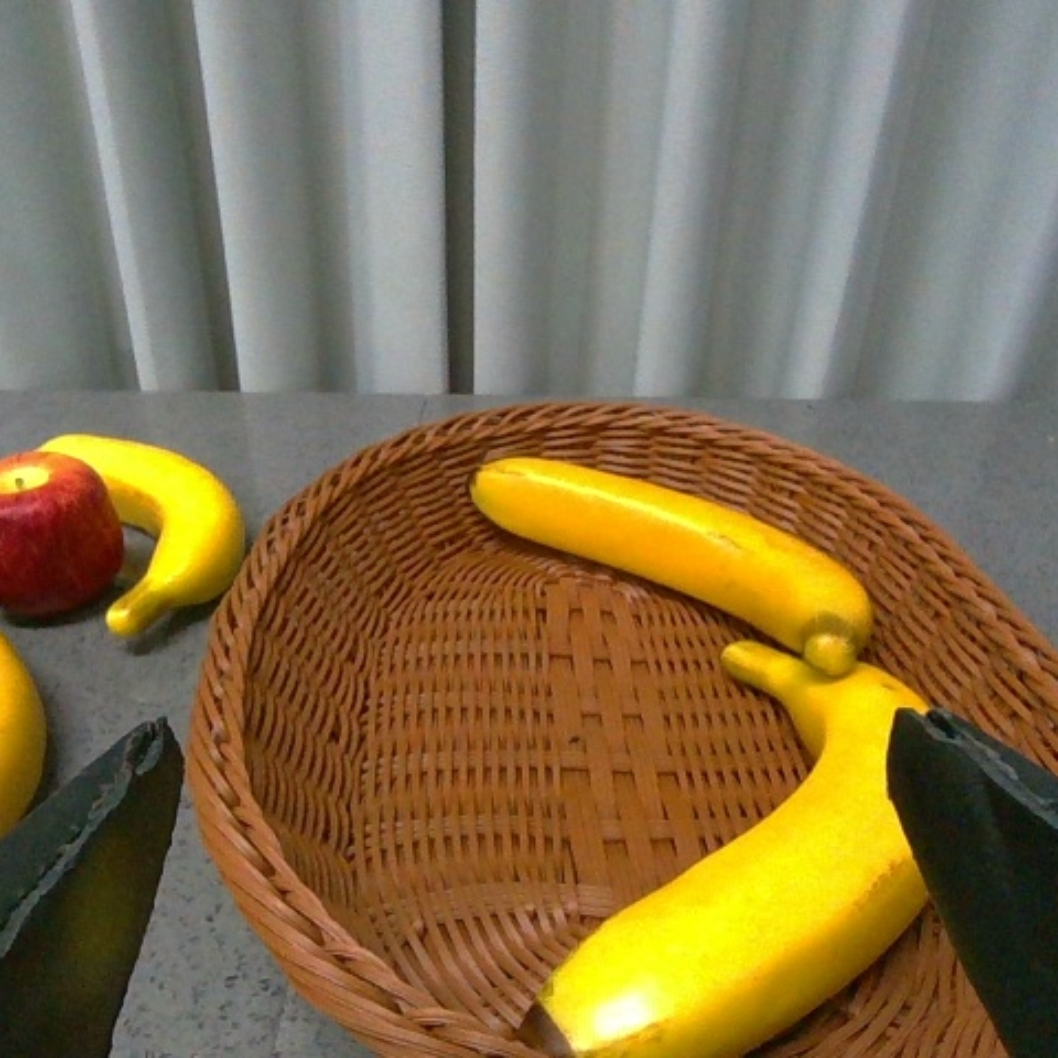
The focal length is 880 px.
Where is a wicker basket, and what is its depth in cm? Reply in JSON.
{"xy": [468, 737], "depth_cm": 30.8}
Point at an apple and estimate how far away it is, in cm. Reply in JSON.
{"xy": [36, 530], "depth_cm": 36.1}
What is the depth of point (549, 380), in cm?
66.4
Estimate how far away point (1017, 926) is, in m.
0.08
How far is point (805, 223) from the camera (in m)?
0.59
